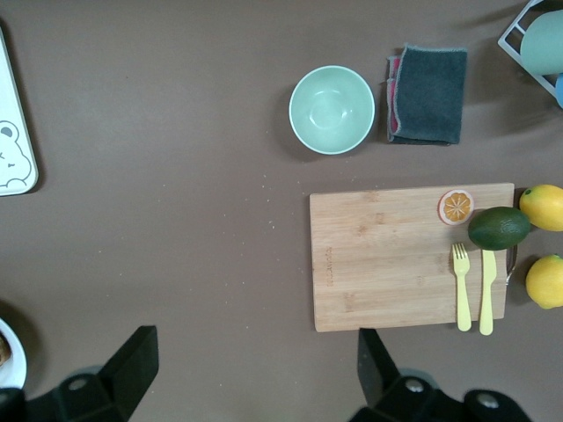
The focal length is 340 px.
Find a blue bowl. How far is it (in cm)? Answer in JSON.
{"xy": [331, 103], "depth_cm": 50.8}
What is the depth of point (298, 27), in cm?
49.9
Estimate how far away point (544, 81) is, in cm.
51.5
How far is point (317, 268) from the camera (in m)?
0.557
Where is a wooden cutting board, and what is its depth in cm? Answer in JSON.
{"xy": [382, 242], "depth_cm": 55.2}
